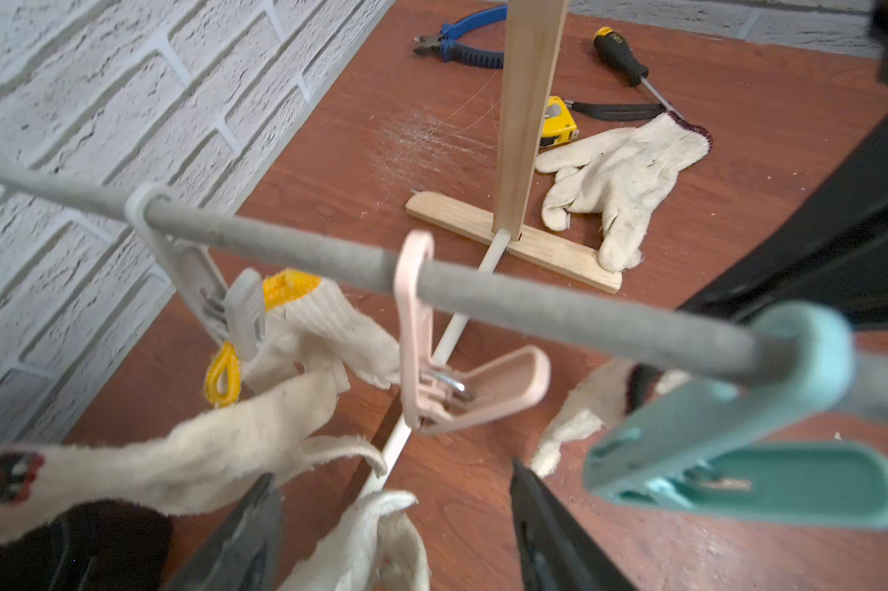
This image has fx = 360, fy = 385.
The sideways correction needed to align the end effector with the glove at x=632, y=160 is 0.239 m right.
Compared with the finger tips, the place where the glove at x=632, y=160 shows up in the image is higher.
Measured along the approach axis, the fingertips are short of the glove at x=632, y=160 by 0.321 m.
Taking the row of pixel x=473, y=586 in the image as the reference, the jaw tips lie above it.
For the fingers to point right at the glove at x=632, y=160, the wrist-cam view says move up.
